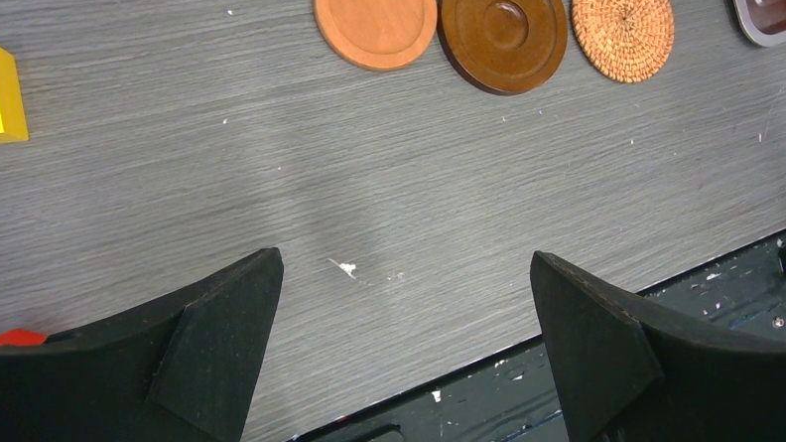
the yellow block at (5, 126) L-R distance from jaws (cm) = 21.5 left
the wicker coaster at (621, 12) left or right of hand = right
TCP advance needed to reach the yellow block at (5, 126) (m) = 0.097
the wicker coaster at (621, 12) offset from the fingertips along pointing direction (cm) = 28.2
